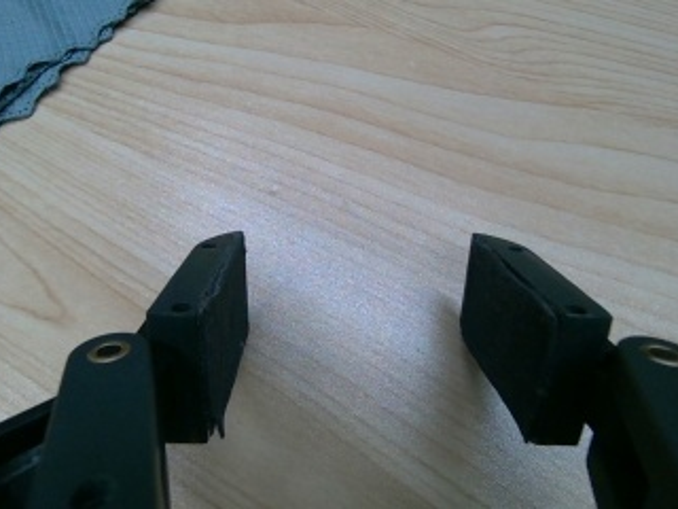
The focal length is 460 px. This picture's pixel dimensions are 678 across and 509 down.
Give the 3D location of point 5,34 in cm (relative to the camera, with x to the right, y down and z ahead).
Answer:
(-11.5, -7.6, 15.3)

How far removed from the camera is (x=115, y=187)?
0.410 ft

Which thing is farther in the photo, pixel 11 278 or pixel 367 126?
pixel 367 126

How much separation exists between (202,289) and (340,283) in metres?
0.048

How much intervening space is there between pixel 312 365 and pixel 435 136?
0.078 metres

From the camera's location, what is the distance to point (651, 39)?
16.6 centimetres

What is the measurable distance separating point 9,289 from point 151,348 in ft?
0.224

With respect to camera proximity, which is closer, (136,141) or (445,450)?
(445,450)

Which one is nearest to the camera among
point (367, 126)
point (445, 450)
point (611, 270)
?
point (445, 450)

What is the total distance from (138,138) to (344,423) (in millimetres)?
100

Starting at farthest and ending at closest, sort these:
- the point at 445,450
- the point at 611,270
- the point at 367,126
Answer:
the point at 367,126, the point at 611,270, the point at 445,450

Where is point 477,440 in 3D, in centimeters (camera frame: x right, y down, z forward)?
(2.9, 3.8, 9.6)

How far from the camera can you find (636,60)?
0.160 m

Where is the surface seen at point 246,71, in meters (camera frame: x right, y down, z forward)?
(-0.030, -0.060, 0.150)

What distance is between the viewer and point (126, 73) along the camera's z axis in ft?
0.485

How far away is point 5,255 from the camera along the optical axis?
0.372 ft

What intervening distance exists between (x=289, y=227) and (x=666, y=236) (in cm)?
9.9

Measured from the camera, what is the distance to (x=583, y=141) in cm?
14.0

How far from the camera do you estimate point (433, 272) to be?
0.116 meters

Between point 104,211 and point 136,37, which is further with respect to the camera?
point 136,37

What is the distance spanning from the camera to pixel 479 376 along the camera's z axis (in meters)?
0.103

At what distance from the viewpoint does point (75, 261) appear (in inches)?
4.45

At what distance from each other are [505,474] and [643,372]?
42mm
